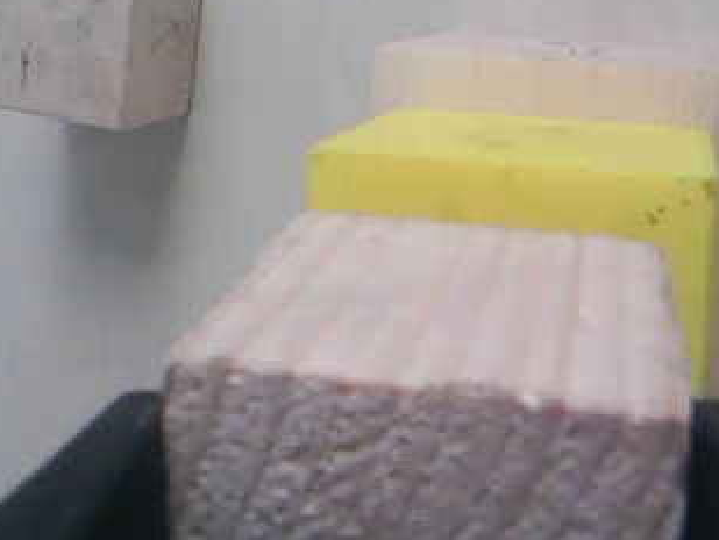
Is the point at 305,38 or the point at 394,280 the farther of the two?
the point at 305,38

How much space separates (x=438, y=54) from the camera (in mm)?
222

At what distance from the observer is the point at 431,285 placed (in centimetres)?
12.2

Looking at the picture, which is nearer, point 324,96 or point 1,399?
point 324,96

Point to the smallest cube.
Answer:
(96, 38)

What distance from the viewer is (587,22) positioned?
0.938ft

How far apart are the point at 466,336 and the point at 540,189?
0.06 metres

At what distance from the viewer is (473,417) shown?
96 millimetres

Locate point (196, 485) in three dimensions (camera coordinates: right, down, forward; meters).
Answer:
(-0.014, 0.019, 0.104)

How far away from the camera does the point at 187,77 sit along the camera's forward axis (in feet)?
1.03

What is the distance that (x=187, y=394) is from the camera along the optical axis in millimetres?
102

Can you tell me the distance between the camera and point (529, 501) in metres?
0.10

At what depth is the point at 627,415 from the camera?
0.09 m

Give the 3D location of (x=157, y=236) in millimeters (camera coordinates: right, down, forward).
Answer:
(-58, -10, 333)

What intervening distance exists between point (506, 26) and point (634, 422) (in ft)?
0.70

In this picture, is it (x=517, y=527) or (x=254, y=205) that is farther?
(x=254, y=205)

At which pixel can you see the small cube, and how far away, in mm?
[431,529], 100 mm

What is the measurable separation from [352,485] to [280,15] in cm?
22.7

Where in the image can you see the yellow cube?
[524,194]
